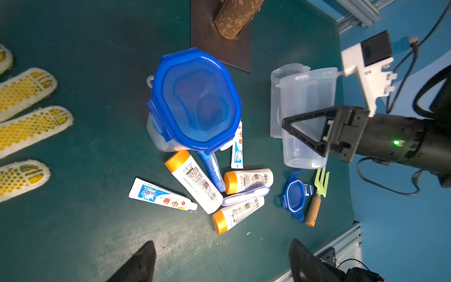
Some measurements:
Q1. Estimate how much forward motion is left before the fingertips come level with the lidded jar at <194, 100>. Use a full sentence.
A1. Along the tool axis, the lidded jar at <194, 100> sits beyond the tool tip by 9.1 cm.

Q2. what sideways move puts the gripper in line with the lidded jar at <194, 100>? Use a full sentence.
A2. The side-to-side move that centers the gripper on the lidded jar at <194, 100> is 2.6 cm to the left.

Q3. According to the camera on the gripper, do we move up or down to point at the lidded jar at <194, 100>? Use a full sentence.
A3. To point right at the lidded jar at <194, 100>, the image-frame shift for the gripper is up.

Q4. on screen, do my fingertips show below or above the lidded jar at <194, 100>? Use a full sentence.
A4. In the image, the fingertips are below the lidded jar at <194, 100>.

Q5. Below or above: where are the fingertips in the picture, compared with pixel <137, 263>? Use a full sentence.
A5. The fingertips appear above pixel <137, 263> in the picture.

